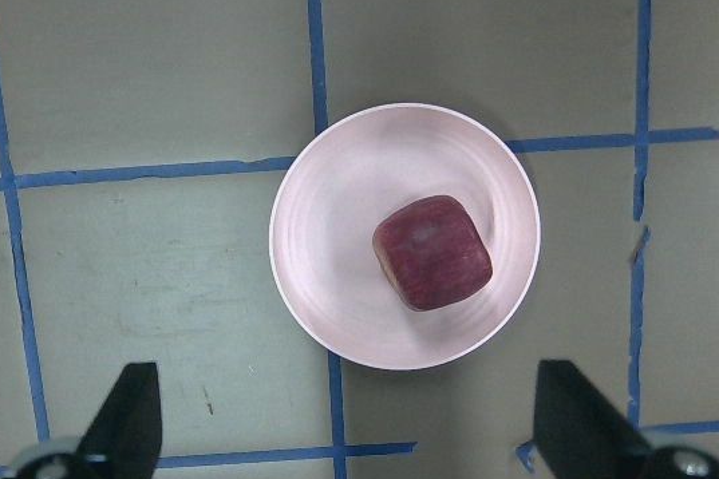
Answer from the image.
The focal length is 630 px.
Q: What is the Euclidean distance from the gripper fingertips to the apple?
a. 253 millimeters
b. 533 millimeters
A: a.
